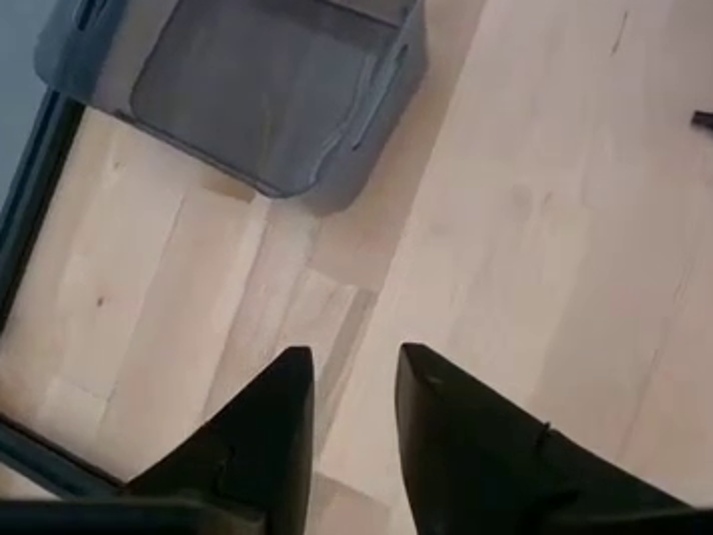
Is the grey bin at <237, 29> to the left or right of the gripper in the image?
left
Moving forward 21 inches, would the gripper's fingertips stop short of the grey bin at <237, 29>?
no
